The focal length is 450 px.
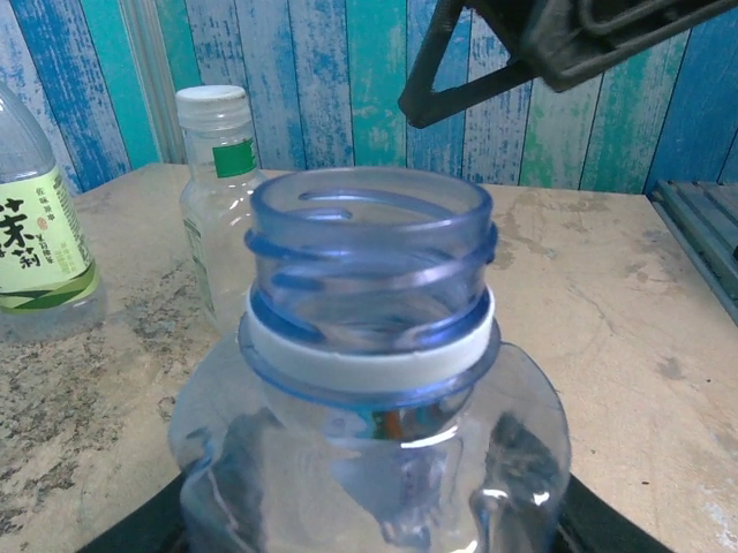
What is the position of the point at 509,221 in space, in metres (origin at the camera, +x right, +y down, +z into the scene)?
(0.149, -0.060, 0.485)

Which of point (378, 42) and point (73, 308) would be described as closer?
point (73, 308)

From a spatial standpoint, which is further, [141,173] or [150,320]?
[141,173]

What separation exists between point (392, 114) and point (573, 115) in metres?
0.24

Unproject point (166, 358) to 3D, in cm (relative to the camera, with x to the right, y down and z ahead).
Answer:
(-13.8, 5.5, 30.4)

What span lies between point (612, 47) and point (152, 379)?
0.29m

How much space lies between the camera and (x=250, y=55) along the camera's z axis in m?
0.65

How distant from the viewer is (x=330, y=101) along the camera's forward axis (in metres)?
0.65

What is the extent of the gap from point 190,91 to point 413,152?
1.435ft

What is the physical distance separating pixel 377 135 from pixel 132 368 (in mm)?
480

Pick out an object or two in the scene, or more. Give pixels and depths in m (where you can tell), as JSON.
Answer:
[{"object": "plain clear bottle", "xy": [219, 196]}, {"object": "blue-tinted bottle", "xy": [369, 288]}, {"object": "green-label bottle", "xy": [35, 242], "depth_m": 0.285}]

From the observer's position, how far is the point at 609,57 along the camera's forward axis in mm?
105

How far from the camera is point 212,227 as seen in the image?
0.28 metres

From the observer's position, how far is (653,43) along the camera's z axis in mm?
107

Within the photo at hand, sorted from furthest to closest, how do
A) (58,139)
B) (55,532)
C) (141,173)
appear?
(141,173) → (58,139) → (55,532)

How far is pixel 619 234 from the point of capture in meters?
0.45

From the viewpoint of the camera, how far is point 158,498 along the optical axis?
61mm

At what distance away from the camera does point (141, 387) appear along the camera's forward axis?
28.0 centimetres
